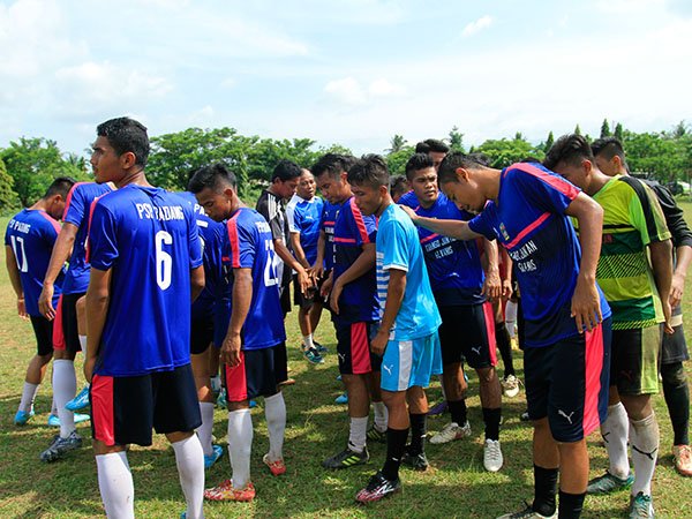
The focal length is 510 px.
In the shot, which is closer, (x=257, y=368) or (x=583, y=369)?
(x=583, y=369)

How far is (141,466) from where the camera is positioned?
4.40m

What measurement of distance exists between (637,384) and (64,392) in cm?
466

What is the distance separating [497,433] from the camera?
4199mm

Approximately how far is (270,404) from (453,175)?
226cm

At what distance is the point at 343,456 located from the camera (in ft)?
14.0

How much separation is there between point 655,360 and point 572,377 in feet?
3.49

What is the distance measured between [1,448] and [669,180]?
76.8 m

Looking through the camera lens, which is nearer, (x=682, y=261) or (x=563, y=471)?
(x=563, y=471)

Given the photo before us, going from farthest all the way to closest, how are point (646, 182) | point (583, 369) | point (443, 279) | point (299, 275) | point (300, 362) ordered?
point (300, 362), point (299, 275), point (443, 279), point (646, 182), point (583, 369)

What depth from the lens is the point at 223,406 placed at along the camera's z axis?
5.69 metres

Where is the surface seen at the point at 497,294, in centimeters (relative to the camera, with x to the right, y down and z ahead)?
(125, 29, 423)

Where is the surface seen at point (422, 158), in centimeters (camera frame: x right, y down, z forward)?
(69, -91, 462)

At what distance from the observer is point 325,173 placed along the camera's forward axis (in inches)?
193

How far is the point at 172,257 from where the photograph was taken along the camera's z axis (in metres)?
3.06

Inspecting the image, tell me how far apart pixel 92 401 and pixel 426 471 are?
2553 mm

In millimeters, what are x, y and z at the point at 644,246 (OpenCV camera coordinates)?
(1991, -89, 3438)

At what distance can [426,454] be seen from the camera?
4.40m

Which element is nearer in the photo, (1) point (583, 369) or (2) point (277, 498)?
(1) point (583, 369)

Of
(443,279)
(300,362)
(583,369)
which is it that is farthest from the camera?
(300,362)

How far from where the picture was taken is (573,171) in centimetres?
336

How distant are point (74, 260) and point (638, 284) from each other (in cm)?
467

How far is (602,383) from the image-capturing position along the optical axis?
2.91 meters
